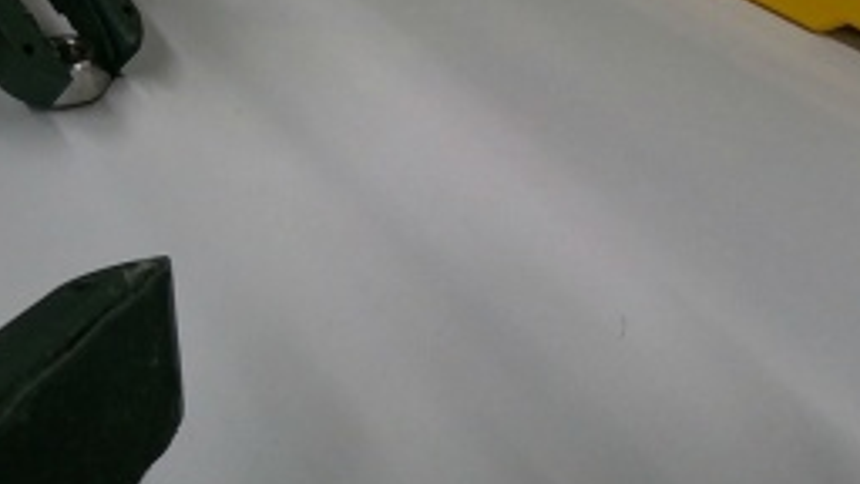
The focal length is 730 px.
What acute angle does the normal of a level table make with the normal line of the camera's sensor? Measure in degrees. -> about 42 degrees
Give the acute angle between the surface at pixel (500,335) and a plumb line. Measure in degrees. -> about 90 degrees
